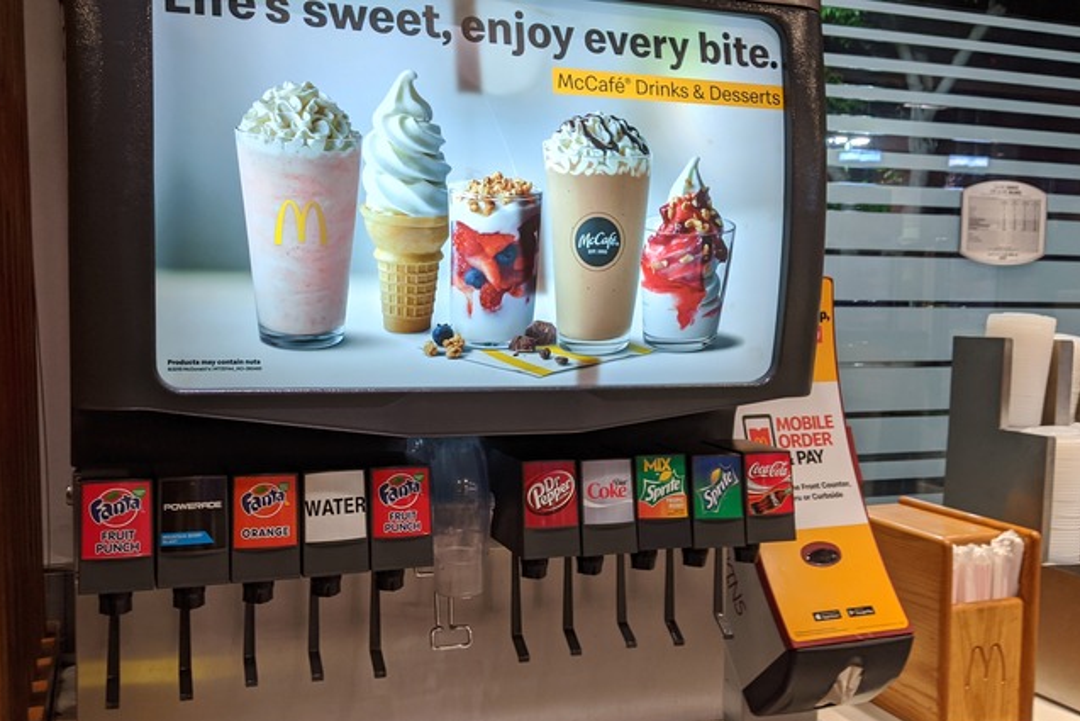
From where the picture was taken, the drink dispenser seen at (116,557) is about 4.8 feet away.
distance from the drink dispenser seen at (116,557) to point (402,329) is roughly 1.2 feet
Point (46,87) has a depth from the camera of 6.4 feet.
From point (397,0) to point (824,479) it is 2.8 feet.
